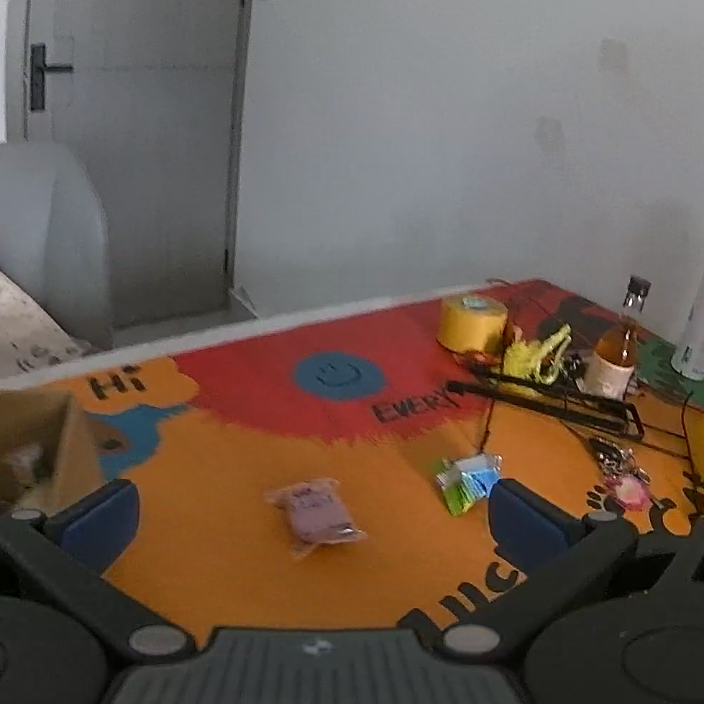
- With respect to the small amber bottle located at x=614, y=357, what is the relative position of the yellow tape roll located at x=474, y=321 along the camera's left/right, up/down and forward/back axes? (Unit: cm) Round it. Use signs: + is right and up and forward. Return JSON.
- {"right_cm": -14, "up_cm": 4, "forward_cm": 7}
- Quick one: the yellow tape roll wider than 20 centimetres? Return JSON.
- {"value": false}
